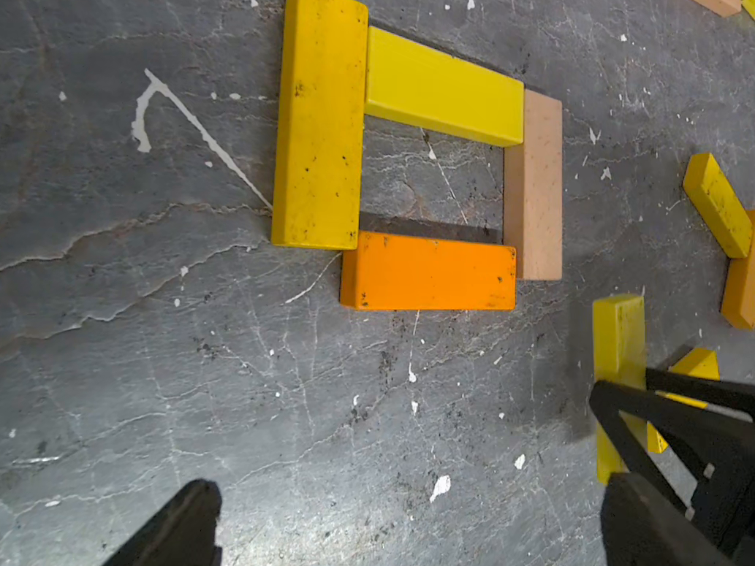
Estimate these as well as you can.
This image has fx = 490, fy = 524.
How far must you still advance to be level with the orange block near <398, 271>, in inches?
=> Around 4.1 in to go.
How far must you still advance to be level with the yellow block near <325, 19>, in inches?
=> Around 5.2 in to go.
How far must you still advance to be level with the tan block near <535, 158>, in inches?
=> Around 6.7 in to go.
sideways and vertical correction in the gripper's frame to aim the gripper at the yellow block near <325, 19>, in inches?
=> You'd move 1.3 in to the left and 2.9 in up.
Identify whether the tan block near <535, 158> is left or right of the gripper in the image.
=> Right, as far as I can tell.
